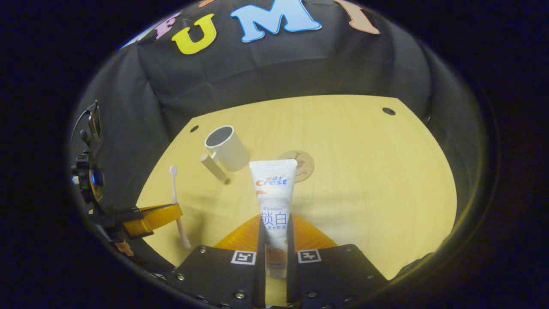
what is distance of point column 194, row 236 to the camera
[meters]
0.226

How far would I have to move to get from point column 282, row 192 to point column 194, row 236 in a straight line? [meters]
0.277

What's the spatial distance between point column 205, row 98 and point column 275, row 232? [meters]
0.834

Camera-wise, point column 275, row 232 or point column 351, row 116, which is closer?
point column 275, row 232

Next: depth of point column 164, row 118 minus depth of point column 282, row 192. [meters]
0.647

